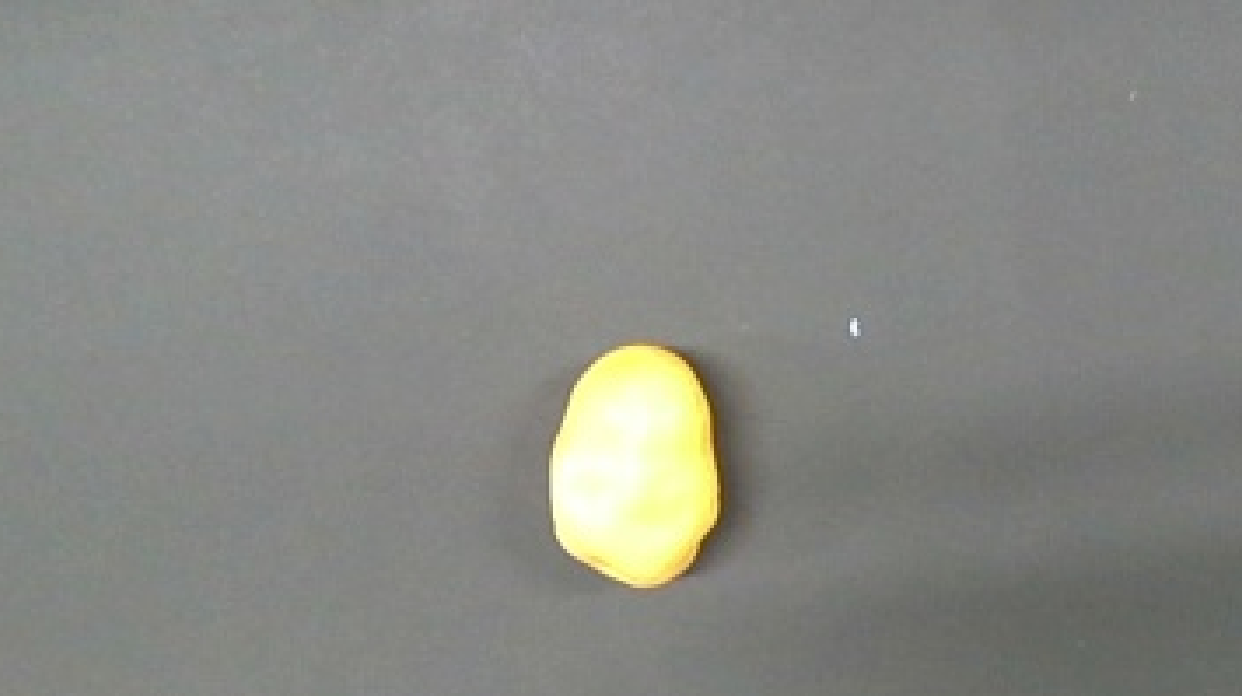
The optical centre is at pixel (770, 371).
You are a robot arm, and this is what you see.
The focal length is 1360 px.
Where would the potato be in the camera's coordinate system (x right, y up, z forward)? Give x, y, z in m.

-0.051, -0.034, 0.511

